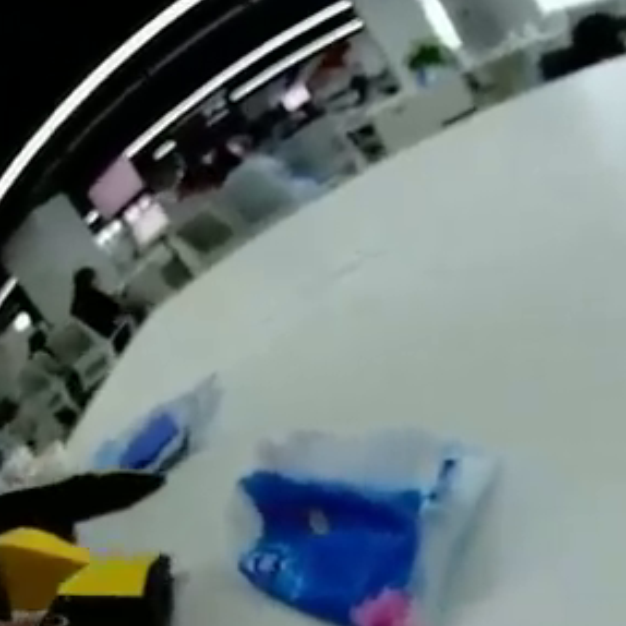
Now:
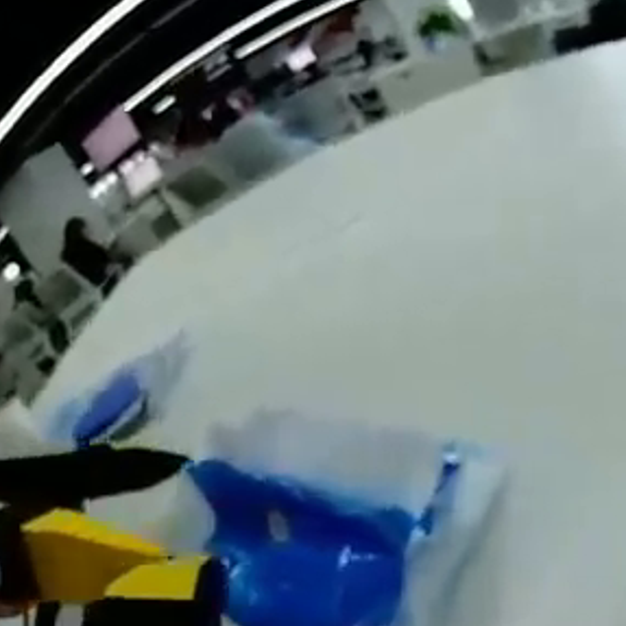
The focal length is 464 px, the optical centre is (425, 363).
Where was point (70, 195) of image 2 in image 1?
[77, 243]
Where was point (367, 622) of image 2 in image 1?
[393, 585]
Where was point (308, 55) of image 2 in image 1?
[303, 94]
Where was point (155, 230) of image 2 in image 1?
[165, 277]
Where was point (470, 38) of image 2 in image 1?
[459, 67]
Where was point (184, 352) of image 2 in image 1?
[216, 392]
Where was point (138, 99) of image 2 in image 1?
[138, 145]
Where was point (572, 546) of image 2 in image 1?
[551, 517]
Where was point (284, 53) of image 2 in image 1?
[279, 93]
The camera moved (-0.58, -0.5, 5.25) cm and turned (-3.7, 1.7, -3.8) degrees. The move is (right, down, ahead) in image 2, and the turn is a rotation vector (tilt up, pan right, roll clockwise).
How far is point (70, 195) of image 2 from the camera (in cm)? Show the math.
Match in image 1: (77, 243)
Lens distortion: too large to triangulate
Estimated depth ≈ 381.0 cm
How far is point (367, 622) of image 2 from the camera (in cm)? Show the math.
Match in image 1: (393, 585)
Lens distortion: too large to triangulate
Estimated depth ≈ 14.1 cm
